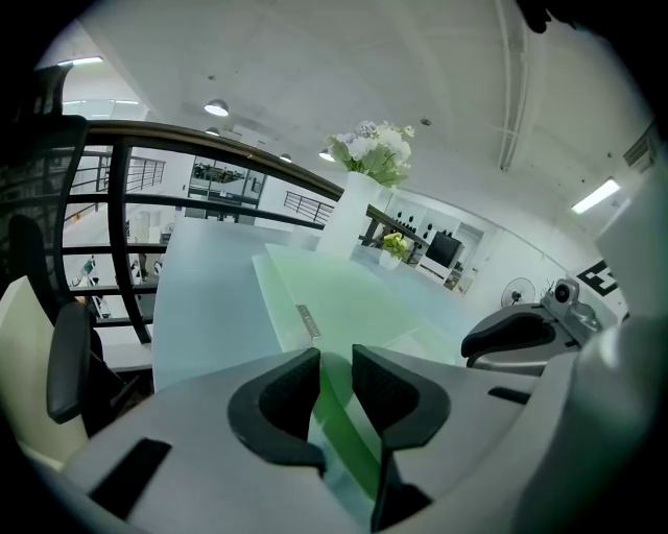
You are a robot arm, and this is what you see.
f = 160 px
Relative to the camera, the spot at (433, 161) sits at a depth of 297.3cm.
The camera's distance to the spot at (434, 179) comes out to 308.2cm.
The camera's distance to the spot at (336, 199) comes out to 81.3cm.
